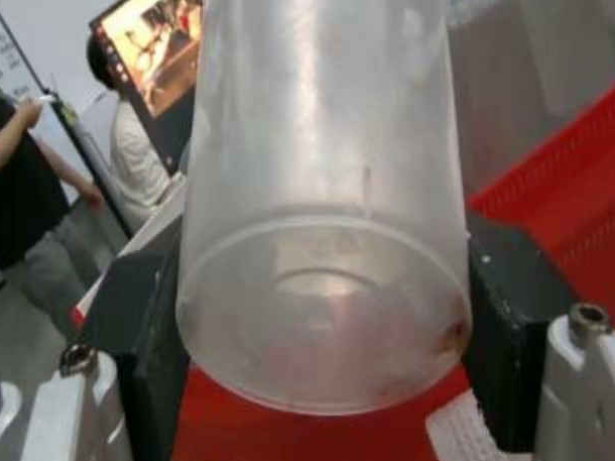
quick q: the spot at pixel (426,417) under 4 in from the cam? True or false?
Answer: False.
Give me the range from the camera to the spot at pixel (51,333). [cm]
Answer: 244.9
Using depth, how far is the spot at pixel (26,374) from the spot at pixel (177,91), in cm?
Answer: 168.3
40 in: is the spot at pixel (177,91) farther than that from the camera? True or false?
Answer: True.
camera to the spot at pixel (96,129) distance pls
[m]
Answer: 2.650
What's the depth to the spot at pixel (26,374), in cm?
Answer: 234.6
